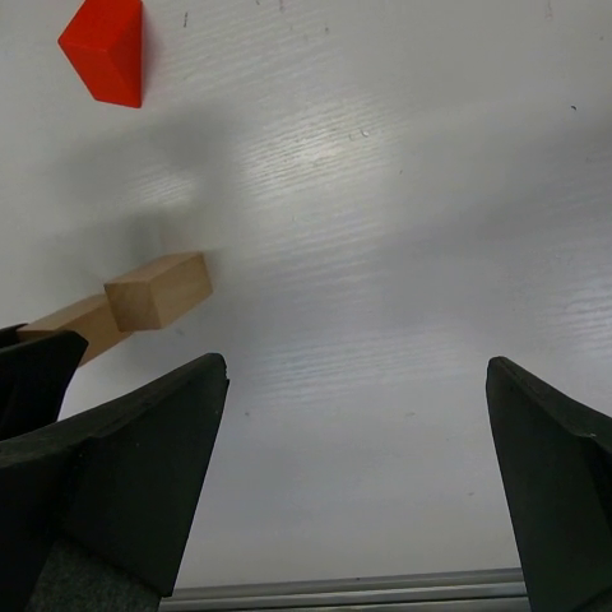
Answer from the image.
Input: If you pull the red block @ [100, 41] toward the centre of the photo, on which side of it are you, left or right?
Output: right
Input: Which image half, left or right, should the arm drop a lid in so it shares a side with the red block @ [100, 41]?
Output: left
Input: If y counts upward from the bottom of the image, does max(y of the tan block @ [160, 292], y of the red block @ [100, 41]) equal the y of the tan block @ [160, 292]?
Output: no
